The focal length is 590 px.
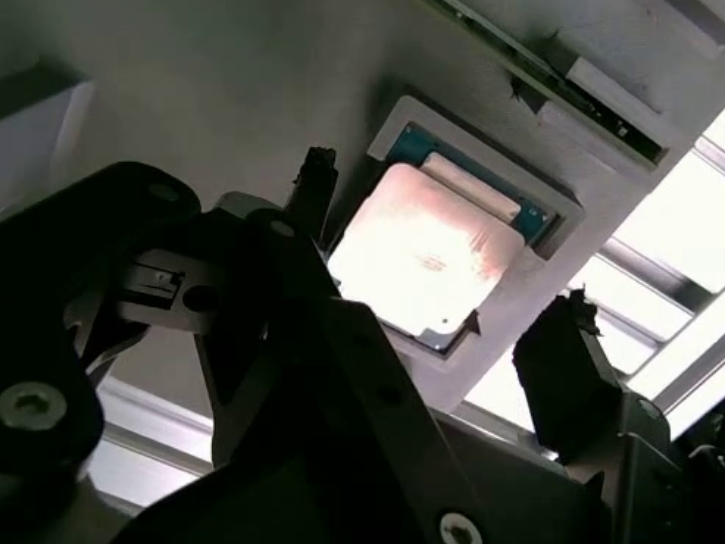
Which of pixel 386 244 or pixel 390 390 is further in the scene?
pixel 386 244

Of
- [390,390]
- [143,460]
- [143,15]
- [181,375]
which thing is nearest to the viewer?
[390,390]

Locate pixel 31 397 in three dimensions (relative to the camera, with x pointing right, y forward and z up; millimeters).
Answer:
(-35, 62, -13)

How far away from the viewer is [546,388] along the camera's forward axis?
133 millimetres

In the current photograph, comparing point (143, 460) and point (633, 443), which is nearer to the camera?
point (633, 443)

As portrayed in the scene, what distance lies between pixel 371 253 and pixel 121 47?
0.081 metres

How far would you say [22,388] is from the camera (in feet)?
0.206

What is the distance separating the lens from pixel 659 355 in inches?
7.75

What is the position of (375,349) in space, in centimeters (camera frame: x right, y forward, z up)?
(0.2, 8.6, -1.1)

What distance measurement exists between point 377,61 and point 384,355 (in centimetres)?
8.9

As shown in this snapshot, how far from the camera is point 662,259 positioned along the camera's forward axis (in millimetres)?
178

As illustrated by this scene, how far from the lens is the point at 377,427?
0.071 metres

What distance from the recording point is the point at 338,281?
163mm

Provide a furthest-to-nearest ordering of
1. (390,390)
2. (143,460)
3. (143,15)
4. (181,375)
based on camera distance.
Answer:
(143,460)
(181,375)
(143,15)
(390,390)

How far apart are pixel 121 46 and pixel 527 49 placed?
3.95 inches

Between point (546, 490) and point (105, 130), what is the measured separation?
0.462 feet

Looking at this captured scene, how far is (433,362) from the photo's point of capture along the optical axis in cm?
17.7

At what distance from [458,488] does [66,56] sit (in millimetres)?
144

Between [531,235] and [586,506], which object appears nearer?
[586,506]

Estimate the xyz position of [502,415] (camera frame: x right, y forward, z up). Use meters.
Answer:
(0.052, 0.214, -0.054)

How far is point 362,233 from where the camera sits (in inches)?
6.10

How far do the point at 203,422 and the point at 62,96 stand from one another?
0.126 meters

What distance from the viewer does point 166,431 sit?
0.740 ft
